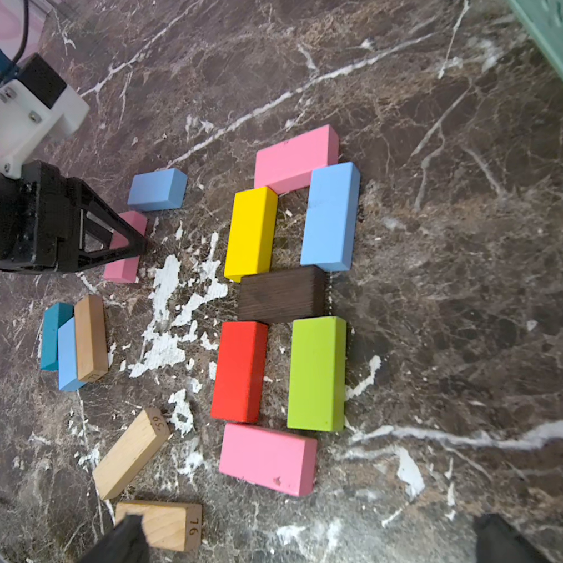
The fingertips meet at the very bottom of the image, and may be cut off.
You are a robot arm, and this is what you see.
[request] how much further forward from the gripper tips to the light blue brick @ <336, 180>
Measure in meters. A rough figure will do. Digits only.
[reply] 0.18
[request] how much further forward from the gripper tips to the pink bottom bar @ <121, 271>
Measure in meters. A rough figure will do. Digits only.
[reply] 0.26
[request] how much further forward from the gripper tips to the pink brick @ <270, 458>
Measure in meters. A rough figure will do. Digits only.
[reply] 0.10
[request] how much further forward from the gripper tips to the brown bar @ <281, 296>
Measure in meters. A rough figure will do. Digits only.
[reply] 0.16
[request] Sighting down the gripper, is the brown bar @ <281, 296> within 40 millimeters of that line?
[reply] yes
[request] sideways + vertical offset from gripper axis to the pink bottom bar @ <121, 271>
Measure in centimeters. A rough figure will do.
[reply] left by 17, down by 2
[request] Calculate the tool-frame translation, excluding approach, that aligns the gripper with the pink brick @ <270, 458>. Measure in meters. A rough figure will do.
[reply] left by 0.02, down by 0.07
